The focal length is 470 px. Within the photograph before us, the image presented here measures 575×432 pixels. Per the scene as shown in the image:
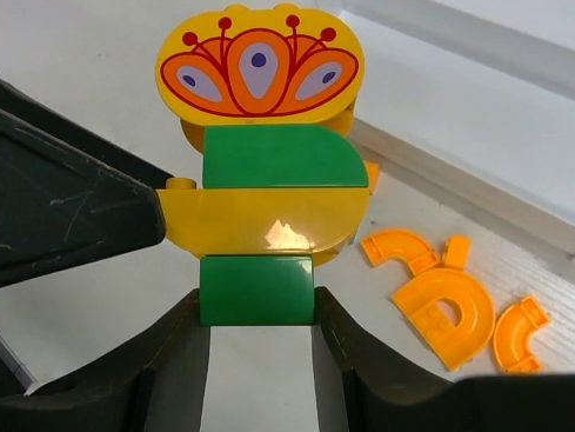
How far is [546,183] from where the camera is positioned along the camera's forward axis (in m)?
0.243

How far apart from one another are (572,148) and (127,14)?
331 millimetres

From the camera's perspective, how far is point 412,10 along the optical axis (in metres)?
0.280

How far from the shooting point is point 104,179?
0.325ft

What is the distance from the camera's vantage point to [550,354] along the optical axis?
223 mm

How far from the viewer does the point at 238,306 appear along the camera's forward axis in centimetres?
12.4

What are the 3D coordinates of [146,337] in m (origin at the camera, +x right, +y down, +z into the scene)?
(-0.031, 0.027, 0.100)

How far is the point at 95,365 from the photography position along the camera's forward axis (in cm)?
8.5

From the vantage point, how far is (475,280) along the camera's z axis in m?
0.234

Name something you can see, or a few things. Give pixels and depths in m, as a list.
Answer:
- yellow flower-printed brick [259, 70]: 0.139 m

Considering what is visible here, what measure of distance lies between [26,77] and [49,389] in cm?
39.6

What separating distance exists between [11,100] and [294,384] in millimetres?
193

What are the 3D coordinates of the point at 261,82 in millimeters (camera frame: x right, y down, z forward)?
(-8, -39, 138)

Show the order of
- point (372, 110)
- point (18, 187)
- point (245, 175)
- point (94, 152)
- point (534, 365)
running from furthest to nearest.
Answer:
1. point (372, 110)
2. point (534, 365)
3. point (94, 152)
4. point (245, 175)
5. point (18, 187)

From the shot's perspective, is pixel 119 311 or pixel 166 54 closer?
pixel 166 54

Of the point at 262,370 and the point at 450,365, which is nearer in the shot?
the point at 450,365

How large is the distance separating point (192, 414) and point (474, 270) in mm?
183

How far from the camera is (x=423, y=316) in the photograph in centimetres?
23.8
